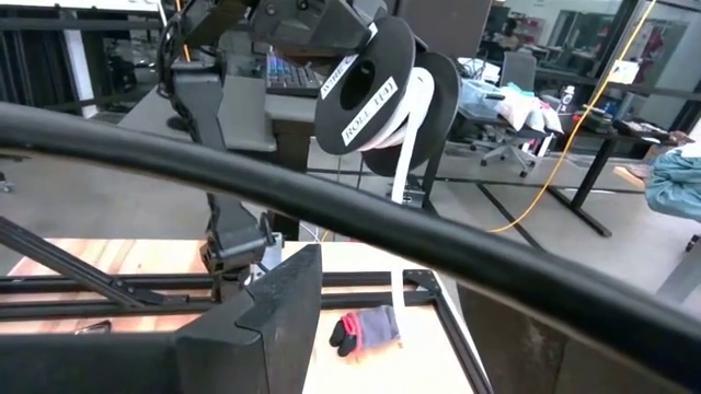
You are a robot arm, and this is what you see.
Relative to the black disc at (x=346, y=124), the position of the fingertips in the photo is lower.
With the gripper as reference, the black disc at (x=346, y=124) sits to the left.
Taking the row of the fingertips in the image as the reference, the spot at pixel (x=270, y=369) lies below it.
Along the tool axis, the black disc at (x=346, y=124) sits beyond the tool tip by 3 inches.
